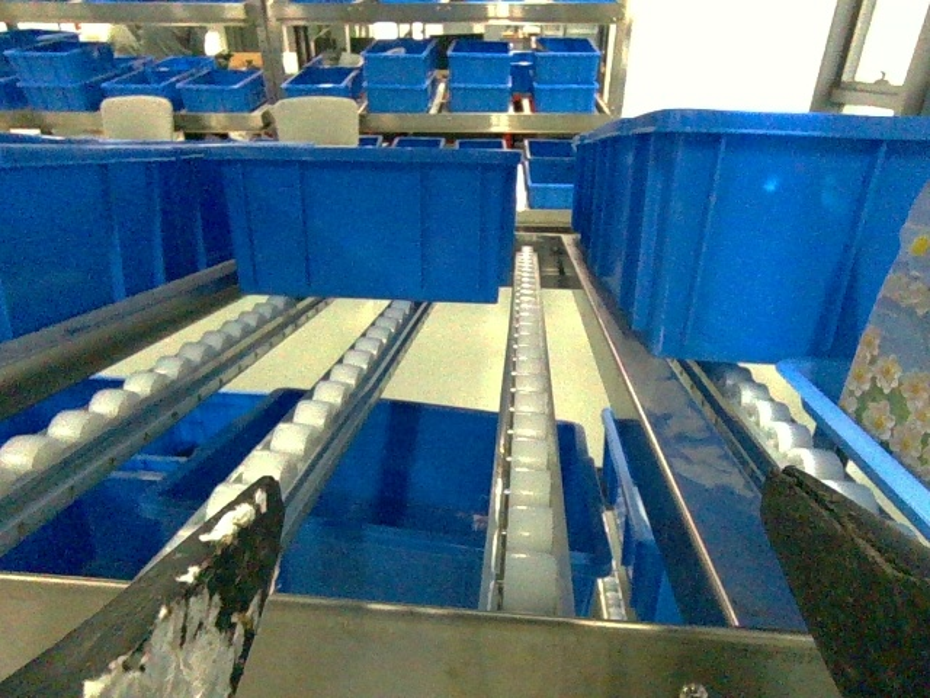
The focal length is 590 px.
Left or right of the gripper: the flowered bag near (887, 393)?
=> right
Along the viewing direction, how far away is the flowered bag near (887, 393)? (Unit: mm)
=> 312
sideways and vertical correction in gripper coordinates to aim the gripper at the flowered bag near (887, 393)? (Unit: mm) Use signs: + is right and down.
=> 212, 103
